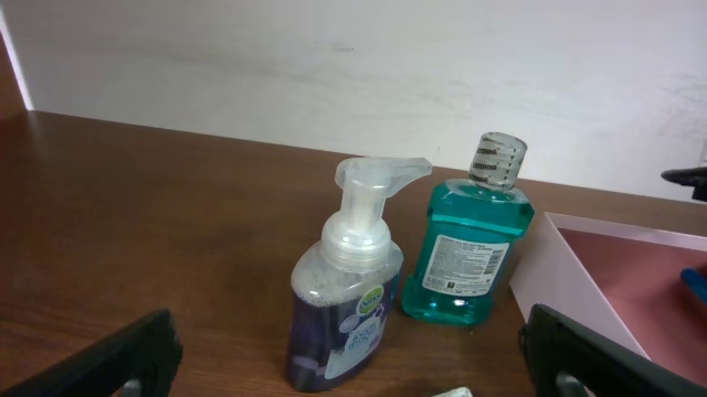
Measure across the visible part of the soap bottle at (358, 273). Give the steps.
Real span ≈ 6.5 cm
Opposite edges: (302, 257), (396, 285)
Apparent span = √((396 − 302)² + (285 − 257)²) = 98 px
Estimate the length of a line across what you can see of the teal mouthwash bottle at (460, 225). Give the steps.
Real span ≈ 6.9 cm
Opposite edges: (427, 214), (513, 243)
Apparent span = √((513 − 427)² + (243 − 214)²) = 91 px
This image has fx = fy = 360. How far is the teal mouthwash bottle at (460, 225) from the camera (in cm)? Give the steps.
Depth = focal length × real span / apparent span = 360 × 6.9 / 91 = 27.3 cm
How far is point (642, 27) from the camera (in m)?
0.508
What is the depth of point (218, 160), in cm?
54.1
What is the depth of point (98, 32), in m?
0.545
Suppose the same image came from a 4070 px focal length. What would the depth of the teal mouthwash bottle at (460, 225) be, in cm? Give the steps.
Depth = focal length × real span / apparent span = 4070 × 6.9 / 91 = 308.6 cm
